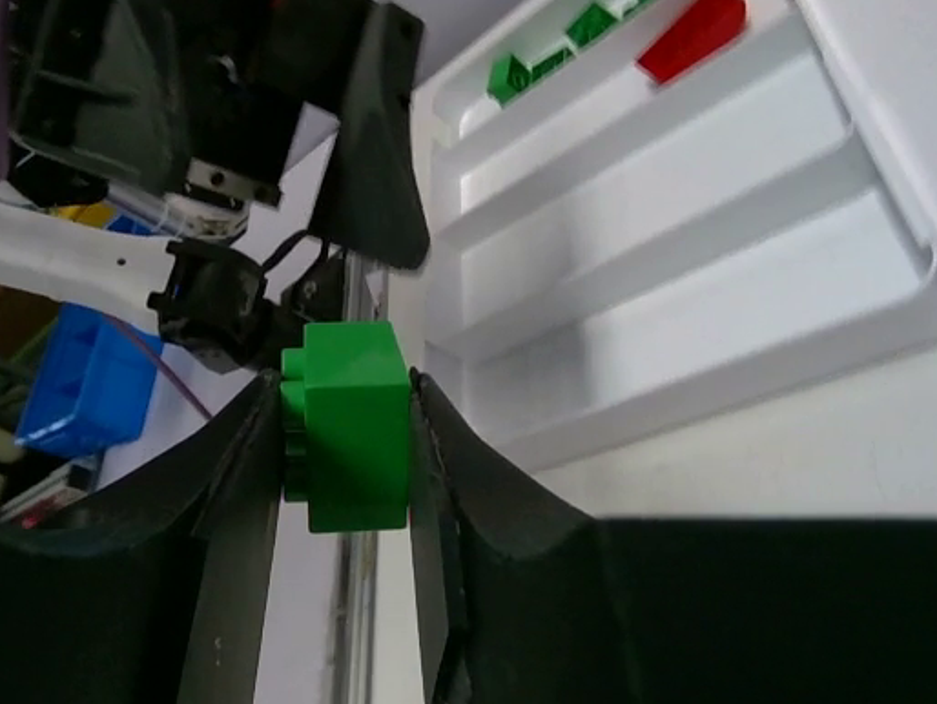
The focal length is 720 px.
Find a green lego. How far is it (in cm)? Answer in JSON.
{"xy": [345, 385], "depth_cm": 12.9}
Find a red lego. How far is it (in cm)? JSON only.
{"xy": [713, 20], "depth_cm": 41.9}
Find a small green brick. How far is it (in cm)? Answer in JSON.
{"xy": [595, 20], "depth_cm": 50.6}
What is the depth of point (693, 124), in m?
0.424
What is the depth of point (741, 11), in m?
0.413
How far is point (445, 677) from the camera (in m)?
0.066
